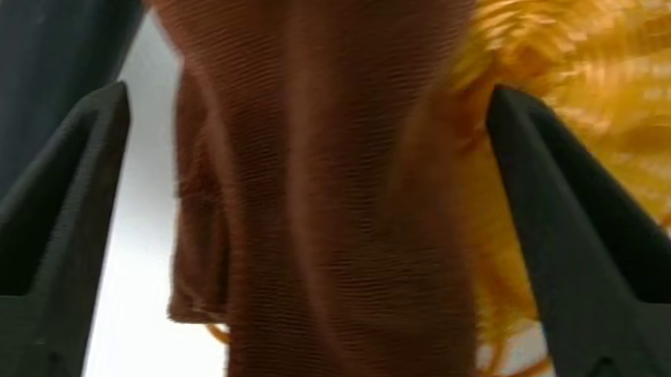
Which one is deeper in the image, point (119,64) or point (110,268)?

That's point (110,268).

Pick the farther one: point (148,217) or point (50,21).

Looks like point (148,217).

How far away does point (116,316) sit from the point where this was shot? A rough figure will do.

33 cm.

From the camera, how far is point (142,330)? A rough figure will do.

Roughly 33 cm.

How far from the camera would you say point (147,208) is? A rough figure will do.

30 cm.

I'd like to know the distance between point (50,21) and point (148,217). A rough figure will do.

10 cm

